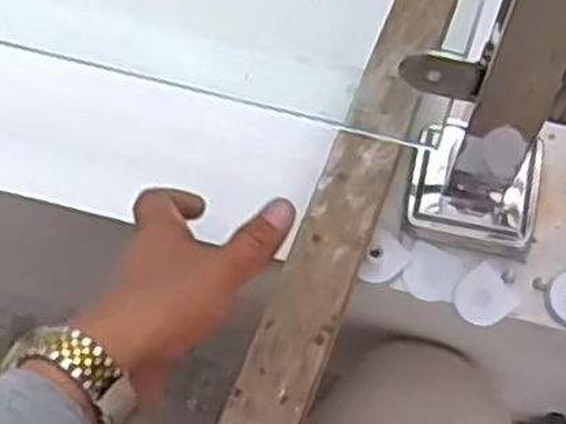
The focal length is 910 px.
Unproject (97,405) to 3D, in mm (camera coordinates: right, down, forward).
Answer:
(-81, 85, 402)

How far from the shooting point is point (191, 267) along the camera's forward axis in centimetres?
44.9

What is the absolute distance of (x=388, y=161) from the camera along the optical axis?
1.832ft

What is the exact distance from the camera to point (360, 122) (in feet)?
1.86

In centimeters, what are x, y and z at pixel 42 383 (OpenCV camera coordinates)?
(-9.9, 7.1, 38.3)

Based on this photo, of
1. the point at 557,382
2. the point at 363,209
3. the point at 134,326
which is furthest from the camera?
the point at 557,382

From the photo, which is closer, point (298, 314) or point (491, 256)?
point (298, 314)

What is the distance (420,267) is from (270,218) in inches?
5.63

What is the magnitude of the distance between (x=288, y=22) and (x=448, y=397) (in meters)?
0.63

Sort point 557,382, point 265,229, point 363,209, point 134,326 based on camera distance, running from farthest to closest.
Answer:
1. point 557,382
2. point 363,209
3. point 265,229
4. point 134,326

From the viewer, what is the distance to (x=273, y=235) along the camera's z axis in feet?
1.59

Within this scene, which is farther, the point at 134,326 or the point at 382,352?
the point at 382,352

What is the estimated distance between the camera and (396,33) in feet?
1.95

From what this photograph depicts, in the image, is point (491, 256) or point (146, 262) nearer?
point (146, 262)

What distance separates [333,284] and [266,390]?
7.2cm

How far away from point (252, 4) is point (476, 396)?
630mm

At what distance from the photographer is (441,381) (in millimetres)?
643

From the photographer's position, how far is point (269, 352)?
0.51m

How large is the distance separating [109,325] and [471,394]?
0.33m

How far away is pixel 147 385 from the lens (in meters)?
0.44

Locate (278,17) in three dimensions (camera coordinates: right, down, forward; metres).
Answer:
(-0.004, -0.241, 1.128)

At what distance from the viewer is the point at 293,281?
1.730 ft
